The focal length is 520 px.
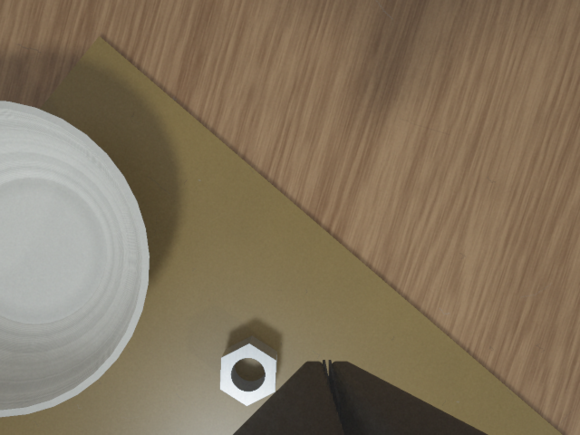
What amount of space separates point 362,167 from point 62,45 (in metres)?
0.16

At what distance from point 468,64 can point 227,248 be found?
14.6 centimetres

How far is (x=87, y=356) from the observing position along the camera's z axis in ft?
0.76

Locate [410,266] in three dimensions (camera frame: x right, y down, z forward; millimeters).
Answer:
(59, 24, 253)

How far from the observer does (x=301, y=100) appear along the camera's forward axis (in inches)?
9.85

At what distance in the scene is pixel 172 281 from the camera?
0.832 feet

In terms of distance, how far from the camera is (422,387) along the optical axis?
0.832 feet

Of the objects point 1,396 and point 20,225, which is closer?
point 1,396

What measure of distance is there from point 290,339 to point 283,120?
107 mm

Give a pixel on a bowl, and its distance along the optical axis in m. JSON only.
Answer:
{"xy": [62, 260], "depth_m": 0.250}

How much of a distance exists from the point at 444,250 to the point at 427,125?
0.06 m

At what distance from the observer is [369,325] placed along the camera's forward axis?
25.3 cm

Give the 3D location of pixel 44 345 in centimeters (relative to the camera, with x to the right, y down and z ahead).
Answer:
(-11.6, 6.1, 24.6)

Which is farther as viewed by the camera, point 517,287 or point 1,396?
point 517,287

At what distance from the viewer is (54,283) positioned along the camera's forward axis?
9.87 inches

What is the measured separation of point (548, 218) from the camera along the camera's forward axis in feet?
0.82

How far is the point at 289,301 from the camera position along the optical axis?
0.25 m

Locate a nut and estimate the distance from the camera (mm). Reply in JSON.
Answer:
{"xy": [244, 386], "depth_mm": 247}
